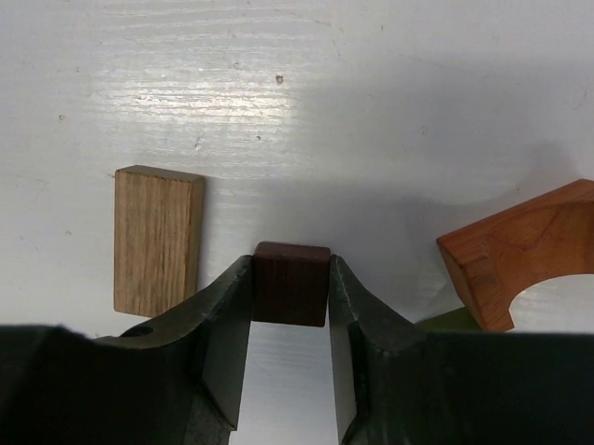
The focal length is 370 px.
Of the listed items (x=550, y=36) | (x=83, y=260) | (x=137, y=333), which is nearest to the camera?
(x=137, y=333)

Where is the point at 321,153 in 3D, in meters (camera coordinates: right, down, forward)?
(0.010, -0.027, 0.141)

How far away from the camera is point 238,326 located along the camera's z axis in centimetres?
10.9

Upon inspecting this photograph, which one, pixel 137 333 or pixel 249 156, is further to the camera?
pixel 249 156

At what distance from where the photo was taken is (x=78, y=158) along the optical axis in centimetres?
14.9

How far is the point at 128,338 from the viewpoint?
69 millimetres

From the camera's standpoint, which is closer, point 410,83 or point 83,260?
point 410,83

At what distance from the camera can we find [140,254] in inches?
5.63

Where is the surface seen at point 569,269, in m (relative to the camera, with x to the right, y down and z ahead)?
(0.100, 0.017, 0.131)

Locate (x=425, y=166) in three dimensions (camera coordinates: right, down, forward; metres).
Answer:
(0.049, -0.022, 0.139)

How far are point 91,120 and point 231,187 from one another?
61 millimetres

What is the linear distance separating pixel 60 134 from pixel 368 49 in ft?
0.41

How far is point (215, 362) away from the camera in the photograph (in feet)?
0.27

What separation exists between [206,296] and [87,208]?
8.8 cm

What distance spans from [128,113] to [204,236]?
0.06 metres

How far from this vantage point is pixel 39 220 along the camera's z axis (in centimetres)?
15.8

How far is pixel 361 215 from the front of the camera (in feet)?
0.48

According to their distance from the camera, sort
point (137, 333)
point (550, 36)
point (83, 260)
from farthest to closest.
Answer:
1. point (83, 260)
2. point (550, 36)
3. point (137, 333)

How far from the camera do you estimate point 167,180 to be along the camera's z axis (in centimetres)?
13.5

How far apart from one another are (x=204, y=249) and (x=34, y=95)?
0.09m

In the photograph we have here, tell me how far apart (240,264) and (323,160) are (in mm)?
50

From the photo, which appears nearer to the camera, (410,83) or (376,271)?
(410,83)

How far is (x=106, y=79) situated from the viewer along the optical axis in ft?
0.46
